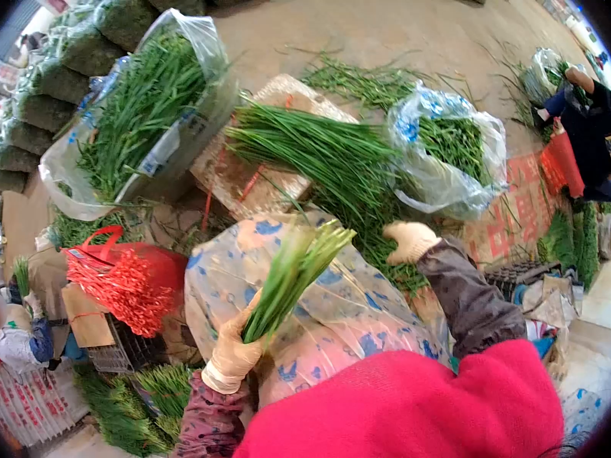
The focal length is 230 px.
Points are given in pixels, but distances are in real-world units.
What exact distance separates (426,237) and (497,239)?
0.890 meters

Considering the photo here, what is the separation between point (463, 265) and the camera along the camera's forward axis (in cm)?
31.8

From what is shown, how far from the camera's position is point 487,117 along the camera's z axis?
64.2cm

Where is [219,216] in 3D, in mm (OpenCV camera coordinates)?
(-350, -51, 909)

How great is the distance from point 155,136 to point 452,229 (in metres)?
1.093

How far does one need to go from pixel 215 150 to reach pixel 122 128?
11.34 inches

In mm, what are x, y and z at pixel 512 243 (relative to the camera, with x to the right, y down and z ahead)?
(1110, 71, 879)

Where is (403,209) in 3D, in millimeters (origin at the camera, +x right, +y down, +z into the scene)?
(379, -76, 853)

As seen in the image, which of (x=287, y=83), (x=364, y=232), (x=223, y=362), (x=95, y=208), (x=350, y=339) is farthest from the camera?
(x=364, y=232)

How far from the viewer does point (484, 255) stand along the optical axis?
0.870m

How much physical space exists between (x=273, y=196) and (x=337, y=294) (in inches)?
12.89

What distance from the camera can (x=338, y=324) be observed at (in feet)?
1.078

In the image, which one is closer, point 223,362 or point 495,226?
point 223,362

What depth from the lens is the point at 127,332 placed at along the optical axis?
27.08 inches

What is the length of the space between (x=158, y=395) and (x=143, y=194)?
0.925 metres

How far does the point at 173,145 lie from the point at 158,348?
38.47 inches

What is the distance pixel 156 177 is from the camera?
1.657 ft

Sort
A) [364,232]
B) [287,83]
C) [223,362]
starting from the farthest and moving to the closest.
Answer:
[364,232], [287,83], [223,362]

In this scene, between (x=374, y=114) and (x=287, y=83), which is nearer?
(x=287, y=83)

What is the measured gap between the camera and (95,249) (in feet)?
1.658

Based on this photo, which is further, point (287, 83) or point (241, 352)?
point (287, 83)

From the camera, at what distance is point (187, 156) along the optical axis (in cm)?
55.1

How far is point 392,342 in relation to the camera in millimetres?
294
